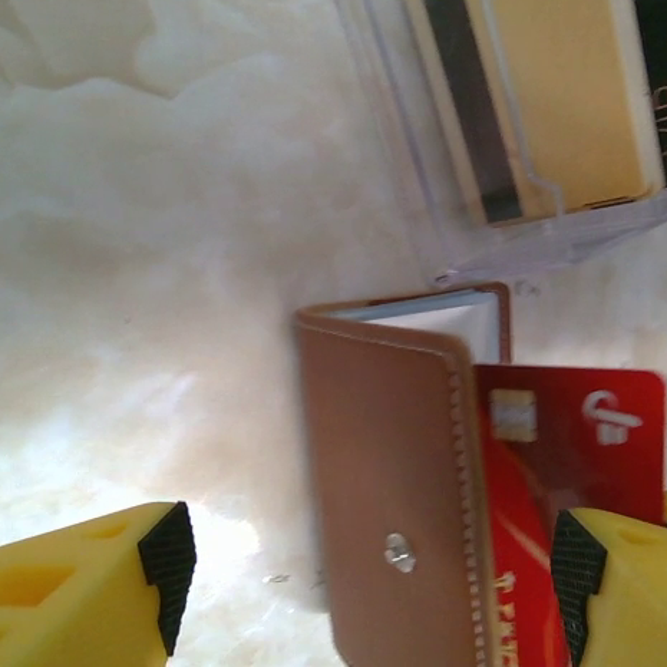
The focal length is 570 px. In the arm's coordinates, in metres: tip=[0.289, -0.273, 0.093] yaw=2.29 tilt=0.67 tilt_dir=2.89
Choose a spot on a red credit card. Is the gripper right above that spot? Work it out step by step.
Red credit card: at (587, 438)
Going straight down, the gripper lands at: (222, 425)
Offset right in the picture: about 0.041 m
Offset up in the picture: about 0.012 m, after correcting for the viewing angle (in raw pixels, the point is below the landing spot)
Picture right, in the arm's axes = (cos(yaw), sin(yaw)) = (cos(2.29), sin(2.29)) = (-0.659, 0.752)
Picture up, in the arm's axes = (-sin(yaw), cos(yaw)) = (-0.752, -0.659)
Move = offset right * picture right + offset up * picture up = 0.041 * (-0.659, 0.752) + 0.012 * (-0.752, -0.659) = (-0.036, 0.023) m
Goal = tip + move = (0.289, -0.273) + (-0.036, 0.023) = (0.253, -0.250) m
Distance to move = sqrt((-0.036)^2 + 0.023^2) = 0.043 m
Lined up (within 0.02 m)? 0.043 >= 0.02, so no
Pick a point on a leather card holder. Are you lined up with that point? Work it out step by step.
Leather card holder: at (379, 466)
Going straight down, the gripper lands at: (222, 425)
Offset right in the picture: about 0.024 m
Offset up in the picture: about -0.004 m
Picture right, in the arm's axes = (cos(yaw), sin(yaw)) = (cos(2.29), sin(2.29)) = (-0.659, 0.752)
Picture up, in the arm's axes = (-sin(yaw), cos(yaw)) = (-0.752, -0.659)
Move = offset right * picture right + offset up * picture up = 0.024 * (-0.659, 0.752) + (-0.004) * (-0.752, -0.659) = (-0.013, 0.021) m
Goal = tip + move = (0.289, -0.273) + (-0.013, 0.021) = (0.276, -0.252) m
Distance to move = sqrt((-0.013)^2 + 0.021^2) = 0.025 m
Lined up (within 0.02 m)? 0.025 >= 0.02, so no
